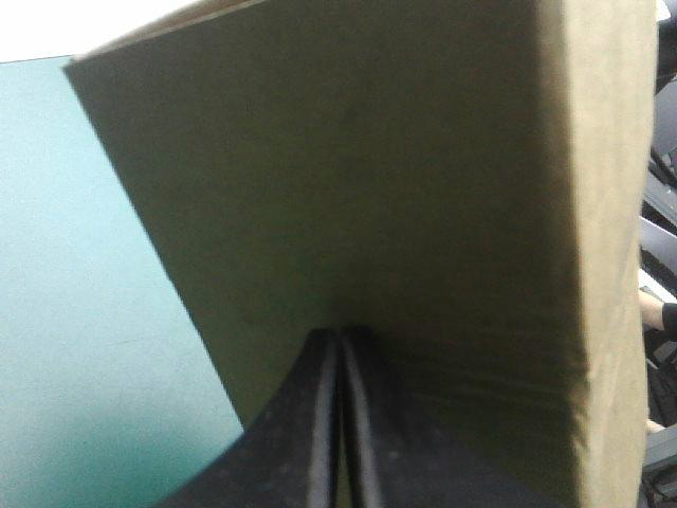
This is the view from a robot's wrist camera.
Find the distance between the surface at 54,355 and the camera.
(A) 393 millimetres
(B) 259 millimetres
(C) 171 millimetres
A
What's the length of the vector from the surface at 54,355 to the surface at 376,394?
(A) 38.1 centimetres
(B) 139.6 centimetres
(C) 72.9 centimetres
A
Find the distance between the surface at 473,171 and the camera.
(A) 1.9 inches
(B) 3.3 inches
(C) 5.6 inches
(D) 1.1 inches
B
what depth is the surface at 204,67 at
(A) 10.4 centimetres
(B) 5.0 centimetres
A
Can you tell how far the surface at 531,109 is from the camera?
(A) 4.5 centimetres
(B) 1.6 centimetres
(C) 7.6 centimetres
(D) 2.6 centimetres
C
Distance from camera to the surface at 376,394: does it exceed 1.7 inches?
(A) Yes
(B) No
A
